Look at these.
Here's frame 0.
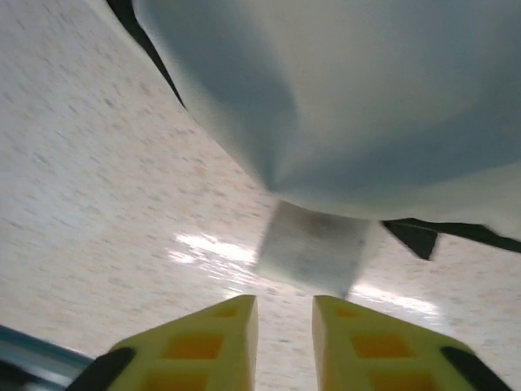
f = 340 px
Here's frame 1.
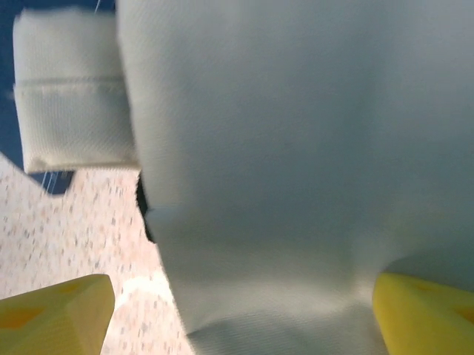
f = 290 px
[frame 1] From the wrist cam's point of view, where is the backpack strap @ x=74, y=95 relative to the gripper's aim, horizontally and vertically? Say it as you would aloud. Left five centimetres; up six centimetres
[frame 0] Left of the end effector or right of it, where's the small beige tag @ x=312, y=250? Right
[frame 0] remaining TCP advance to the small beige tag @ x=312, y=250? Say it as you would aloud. Six centimetres
